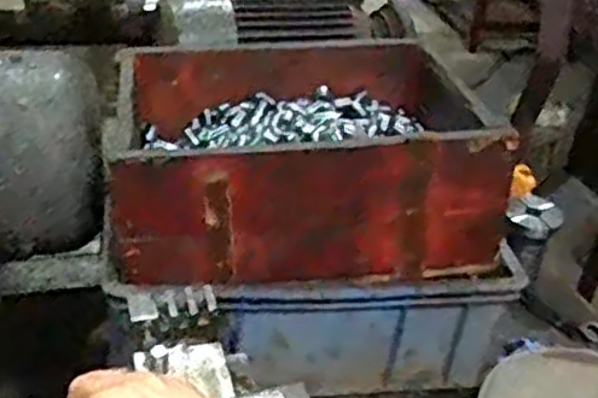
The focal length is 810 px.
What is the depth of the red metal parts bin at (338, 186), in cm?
79.4
